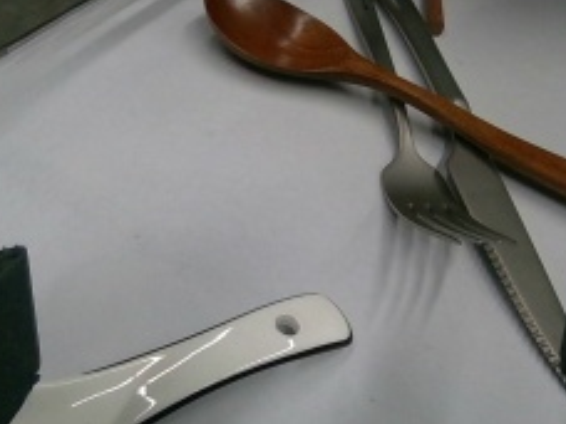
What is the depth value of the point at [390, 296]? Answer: About 15.9 cm.
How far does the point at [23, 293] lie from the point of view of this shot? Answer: 7.6 cm, roughly.
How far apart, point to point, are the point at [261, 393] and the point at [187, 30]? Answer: Estimated: 16.3 cm.
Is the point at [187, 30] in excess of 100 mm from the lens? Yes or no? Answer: yes
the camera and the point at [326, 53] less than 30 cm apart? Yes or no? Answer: yes
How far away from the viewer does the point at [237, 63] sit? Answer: That's 22.3 cm.
